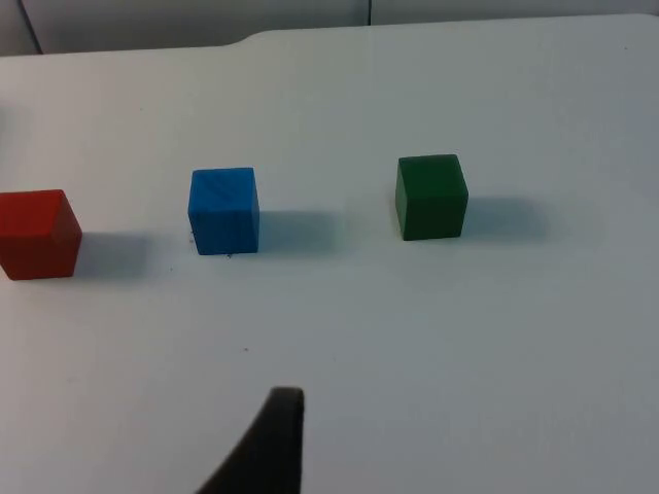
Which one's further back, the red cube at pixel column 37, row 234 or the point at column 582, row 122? the point at column 582, row 122
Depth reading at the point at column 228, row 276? 50.3 cm
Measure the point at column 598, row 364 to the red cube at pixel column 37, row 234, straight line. 41.5 cm
